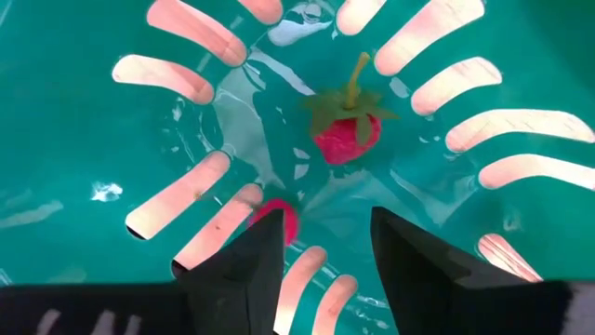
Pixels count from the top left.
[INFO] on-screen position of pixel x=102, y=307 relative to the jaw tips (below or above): below
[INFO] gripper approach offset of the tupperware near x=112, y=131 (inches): 0.9
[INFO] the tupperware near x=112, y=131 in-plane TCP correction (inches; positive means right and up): [-3.5, 1.1]
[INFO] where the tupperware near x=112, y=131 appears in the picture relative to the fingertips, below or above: above
